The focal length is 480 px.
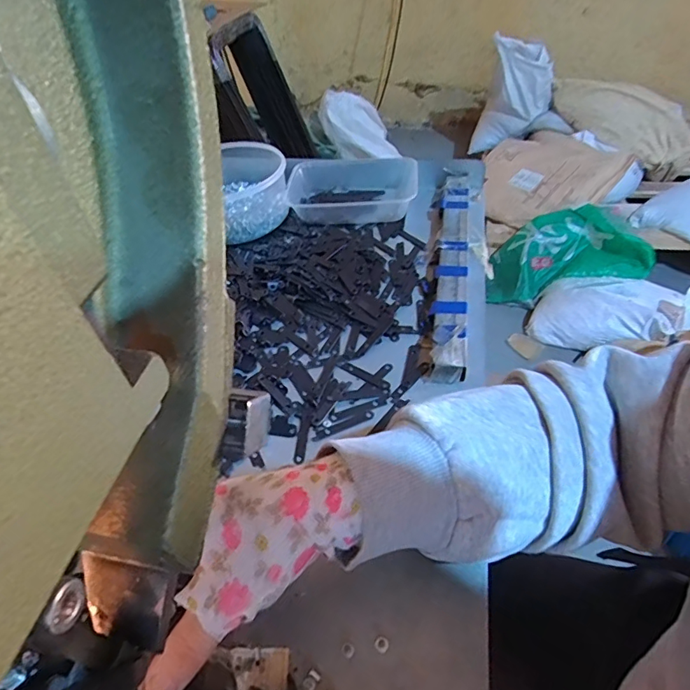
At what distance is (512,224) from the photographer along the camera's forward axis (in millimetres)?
1806

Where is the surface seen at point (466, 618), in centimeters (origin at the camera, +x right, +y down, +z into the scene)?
(7.3, 16.4, 29.0)

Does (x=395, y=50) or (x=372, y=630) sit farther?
(x=395, y=50)

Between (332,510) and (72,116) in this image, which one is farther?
(332,510)

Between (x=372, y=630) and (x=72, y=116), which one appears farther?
(x=372, y=630)

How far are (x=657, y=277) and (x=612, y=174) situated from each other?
411mm

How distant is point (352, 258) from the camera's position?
1.740 ft

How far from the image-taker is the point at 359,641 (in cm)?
28.5

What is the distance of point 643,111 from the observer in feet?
6.163

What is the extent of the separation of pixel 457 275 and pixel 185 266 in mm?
379

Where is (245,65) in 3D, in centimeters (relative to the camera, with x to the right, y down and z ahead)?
(-34.5, -96.5, 165.2)

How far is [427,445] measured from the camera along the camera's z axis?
268 mm

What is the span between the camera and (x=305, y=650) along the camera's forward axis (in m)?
0.286

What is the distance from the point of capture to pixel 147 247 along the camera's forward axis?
14.1 centimetres

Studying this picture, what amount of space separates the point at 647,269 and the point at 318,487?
1.760 metres

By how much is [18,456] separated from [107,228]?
78 millimetres

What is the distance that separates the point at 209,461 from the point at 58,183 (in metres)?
0.097

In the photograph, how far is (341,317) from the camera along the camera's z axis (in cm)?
47.5

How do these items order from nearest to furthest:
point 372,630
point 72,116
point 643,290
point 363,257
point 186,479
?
point 72,116, point 186,479, point 372,630, point 363,257, point 643,290

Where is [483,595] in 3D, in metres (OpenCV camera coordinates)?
(0.084, 0.153, 0.296)

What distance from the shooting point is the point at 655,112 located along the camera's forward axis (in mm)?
1896

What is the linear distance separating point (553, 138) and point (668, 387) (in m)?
2.042

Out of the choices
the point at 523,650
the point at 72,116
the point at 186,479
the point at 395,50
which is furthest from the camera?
the point at 395,50
